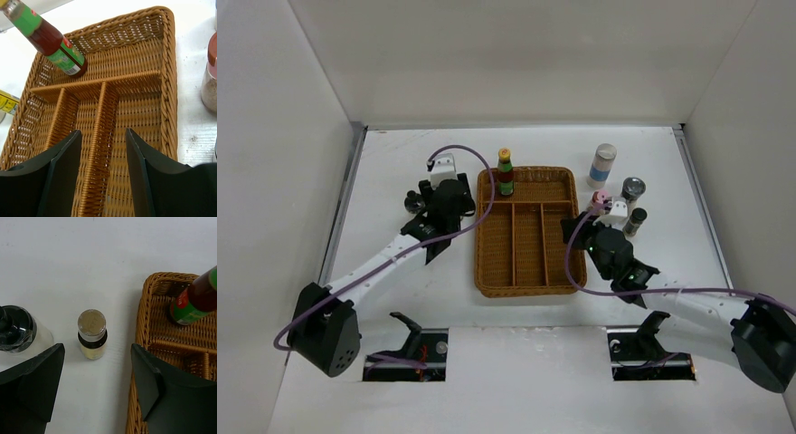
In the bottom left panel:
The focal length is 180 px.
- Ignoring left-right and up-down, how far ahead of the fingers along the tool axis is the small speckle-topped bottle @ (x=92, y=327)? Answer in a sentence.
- Along the tool axis, the small speckle-topped bottle @ (x=92, y=327) sits beyond the tool tip by 3 centimetres.
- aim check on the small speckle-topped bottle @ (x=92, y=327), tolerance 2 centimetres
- Yes
